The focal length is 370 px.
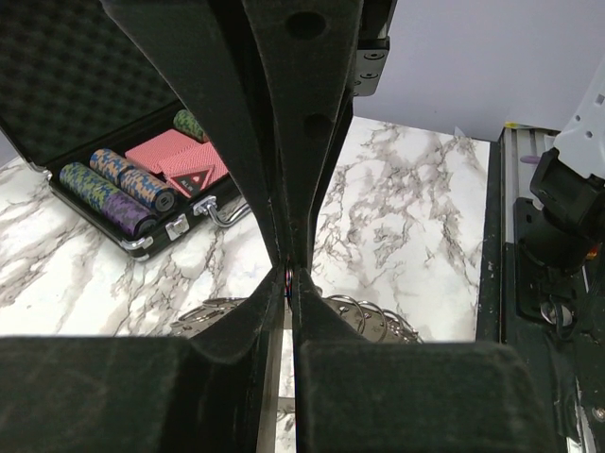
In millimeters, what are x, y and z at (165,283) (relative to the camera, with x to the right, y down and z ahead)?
(-158, 60, 418)

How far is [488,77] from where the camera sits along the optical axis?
609 millimetres

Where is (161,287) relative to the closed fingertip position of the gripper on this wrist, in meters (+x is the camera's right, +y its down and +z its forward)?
(-0.155, 0.045, 0.265)

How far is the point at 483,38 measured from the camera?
573 millimetres

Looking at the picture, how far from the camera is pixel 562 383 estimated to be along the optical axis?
0.340 meters

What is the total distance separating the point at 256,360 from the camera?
0.084 m

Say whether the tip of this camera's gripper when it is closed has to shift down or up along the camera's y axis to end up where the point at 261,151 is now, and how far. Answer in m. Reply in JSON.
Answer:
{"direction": "up", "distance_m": 0.042}

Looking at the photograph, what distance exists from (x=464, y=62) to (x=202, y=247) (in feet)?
1.683

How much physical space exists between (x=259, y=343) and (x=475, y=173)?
559 mm

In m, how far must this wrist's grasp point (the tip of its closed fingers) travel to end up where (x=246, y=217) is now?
0.353

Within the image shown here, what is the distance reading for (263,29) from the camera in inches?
2.84

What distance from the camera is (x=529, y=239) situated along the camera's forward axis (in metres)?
0.438

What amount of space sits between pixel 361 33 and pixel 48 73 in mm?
553

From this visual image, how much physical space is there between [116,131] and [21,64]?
0.135 metres

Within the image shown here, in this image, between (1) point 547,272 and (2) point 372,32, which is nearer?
(2) point 372,32

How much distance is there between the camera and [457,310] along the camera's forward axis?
1.296ft

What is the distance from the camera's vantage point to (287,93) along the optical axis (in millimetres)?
89

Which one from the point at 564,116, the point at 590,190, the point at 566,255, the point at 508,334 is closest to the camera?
the point at 590,190

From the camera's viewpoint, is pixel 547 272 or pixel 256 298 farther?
pixel 547 272

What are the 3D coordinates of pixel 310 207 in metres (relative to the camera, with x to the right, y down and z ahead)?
(0.002, -0.008, 0.127)

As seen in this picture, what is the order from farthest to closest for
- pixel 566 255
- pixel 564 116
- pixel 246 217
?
1. pixel 564 116
2. pixel 246 217
3. pixel 566 255

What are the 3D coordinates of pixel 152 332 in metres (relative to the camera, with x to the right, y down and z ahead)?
(-0.155, 0.104, 0.375)

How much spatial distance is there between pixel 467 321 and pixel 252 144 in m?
0.356

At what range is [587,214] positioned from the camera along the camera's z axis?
0.336 metres

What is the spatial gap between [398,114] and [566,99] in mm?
270

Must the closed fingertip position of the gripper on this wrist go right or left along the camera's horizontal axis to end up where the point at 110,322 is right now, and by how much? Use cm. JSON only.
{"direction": "left", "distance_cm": 19.7}

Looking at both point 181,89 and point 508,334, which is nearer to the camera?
point 181,89
